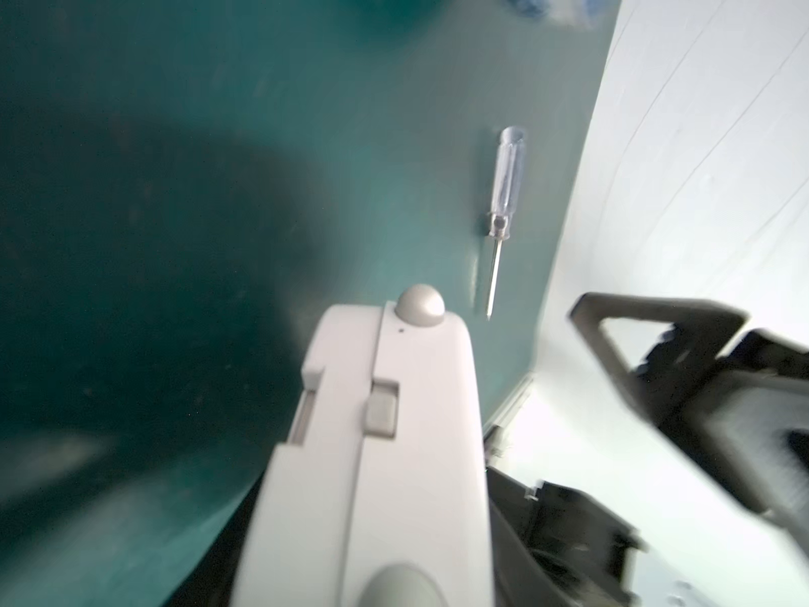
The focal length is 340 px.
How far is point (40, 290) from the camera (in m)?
0.069
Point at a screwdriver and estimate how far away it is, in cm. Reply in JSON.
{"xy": [510, 153], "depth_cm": 23.8}
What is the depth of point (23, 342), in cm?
6.9
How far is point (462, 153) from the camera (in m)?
0.197
